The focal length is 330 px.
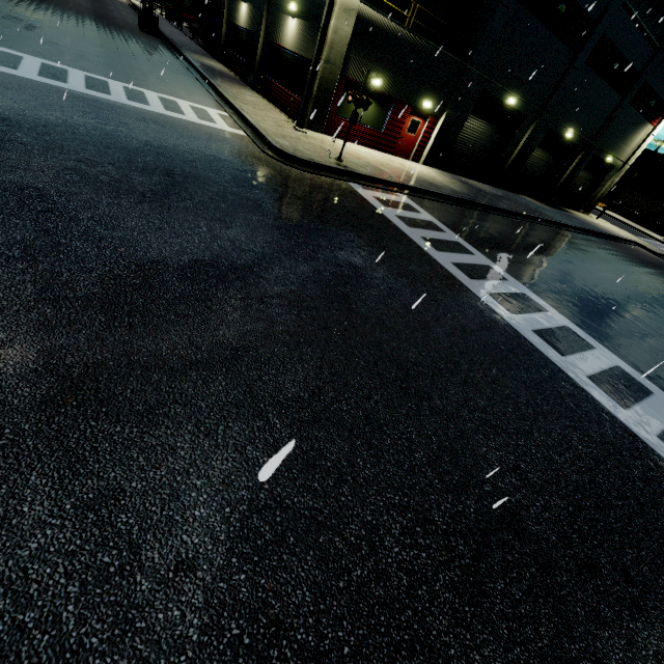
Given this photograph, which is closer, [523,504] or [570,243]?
[523,504]

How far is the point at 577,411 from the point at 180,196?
8336 millimetres

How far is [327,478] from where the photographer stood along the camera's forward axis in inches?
127

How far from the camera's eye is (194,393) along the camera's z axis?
342 centimetres

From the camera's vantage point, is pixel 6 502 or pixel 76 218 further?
pixel 76 218

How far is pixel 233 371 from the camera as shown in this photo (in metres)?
3.80

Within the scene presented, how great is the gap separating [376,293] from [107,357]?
14.6 feet

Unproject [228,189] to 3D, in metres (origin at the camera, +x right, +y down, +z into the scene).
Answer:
(-2.41, -3.33, 7.74)

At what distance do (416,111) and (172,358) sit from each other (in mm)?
19728

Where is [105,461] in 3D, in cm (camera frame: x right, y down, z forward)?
(-183, 104, 268)

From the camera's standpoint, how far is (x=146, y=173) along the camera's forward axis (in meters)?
6.88

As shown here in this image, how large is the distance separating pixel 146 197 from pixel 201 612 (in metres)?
6.39

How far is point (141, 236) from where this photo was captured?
517 centimetres

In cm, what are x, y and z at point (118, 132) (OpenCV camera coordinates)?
(-518, -485, 807)

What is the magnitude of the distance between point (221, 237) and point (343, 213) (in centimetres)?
433

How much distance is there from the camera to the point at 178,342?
12.6 ft

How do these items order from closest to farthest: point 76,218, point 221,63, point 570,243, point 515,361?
point 76,218 < point 515,361 < point 570,243 < point 221,63

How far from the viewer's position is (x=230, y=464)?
300cm

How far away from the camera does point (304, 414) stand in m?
3.69

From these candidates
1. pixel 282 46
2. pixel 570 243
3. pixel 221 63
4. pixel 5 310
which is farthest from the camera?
pixel 221 63

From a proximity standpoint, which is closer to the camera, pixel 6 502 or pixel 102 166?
pixel 6 502

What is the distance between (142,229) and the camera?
5.31 metres

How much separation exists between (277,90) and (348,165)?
9.14 m
